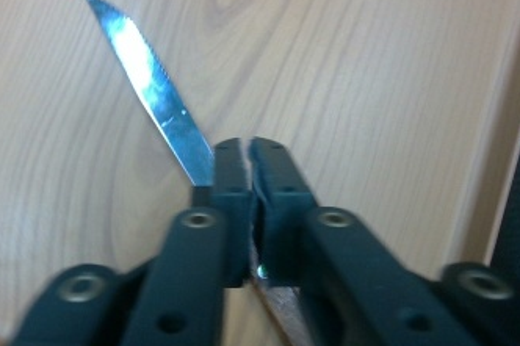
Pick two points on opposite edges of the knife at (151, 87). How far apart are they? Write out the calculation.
Real span: about 1.5 cm
Edge pixels: (138, 95), (168, 77)
Apparent span = sqrt((168 - 138)^2 + (95 - 77)^2) = 35 px
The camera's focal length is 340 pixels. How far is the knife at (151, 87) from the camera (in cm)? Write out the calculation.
Depth = focal length * real span / apparent span = 340 * 1.5 / 35 = 14.6 cm
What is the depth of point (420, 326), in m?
0.049
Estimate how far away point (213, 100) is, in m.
0.154
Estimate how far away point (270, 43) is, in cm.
15.7
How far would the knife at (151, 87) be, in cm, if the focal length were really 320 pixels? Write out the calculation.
Depth = focal length * real span / apparent span = 320 * 1.5 / 35 = 13.7 cm
